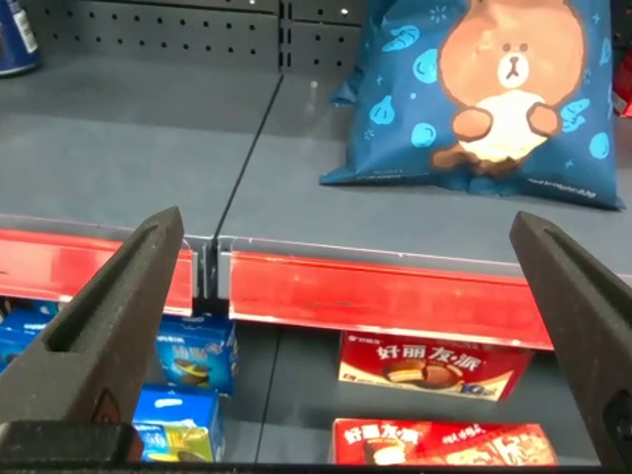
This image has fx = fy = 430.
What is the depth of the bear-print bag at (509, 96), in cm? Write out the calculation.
True size ≈ 16.1 cm
Endpoints: (361, 83), (609, 105)
Apparent size = √((609 − 361)² + (105 − 83)²) = 249 px
Depth = focal length × true size ÷ apparent size = 430 × 16.1 ÷ 249 = 27.8 cm
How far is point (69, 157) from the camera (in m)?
0.321
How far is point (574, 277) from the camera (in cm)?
9.7
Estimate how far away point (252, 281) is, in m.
0.259
